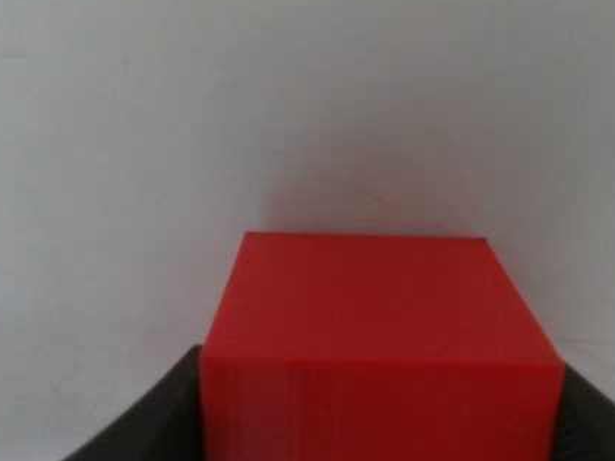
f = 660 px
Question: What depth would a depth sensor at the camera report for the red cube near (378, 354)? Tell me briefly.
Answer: Somewhere near 89 millimeters.

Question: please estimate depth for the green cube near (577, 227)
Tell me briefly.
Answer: No green cube in view, so I can't say.

